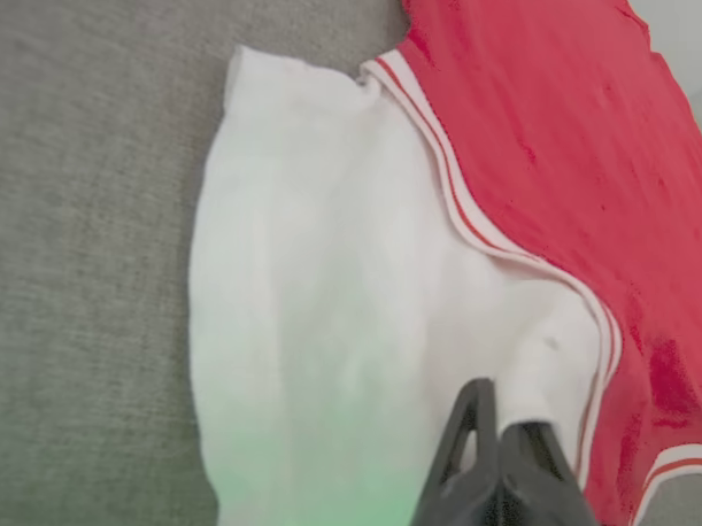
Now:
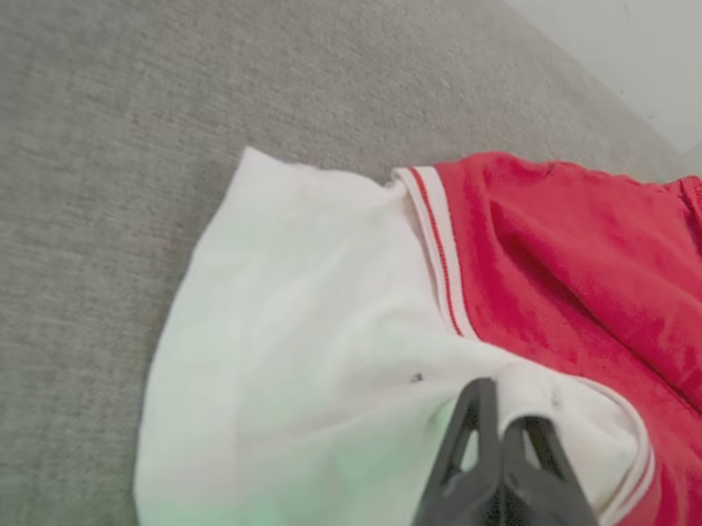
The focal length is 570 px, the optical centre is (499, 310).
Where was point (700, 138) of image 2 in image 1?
[694, 96]
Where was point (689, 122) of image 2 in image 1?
[685, 78]
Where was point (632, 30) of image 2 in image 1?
out of view
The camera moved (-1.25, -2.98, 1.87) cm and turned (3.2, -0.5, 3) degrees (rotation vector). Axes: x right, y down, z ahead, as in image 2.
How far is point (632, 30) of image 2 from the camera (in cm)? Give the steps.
Same point in image 1: out of view, so can't triangulate
Estimated depth ≈ 56.7 cm
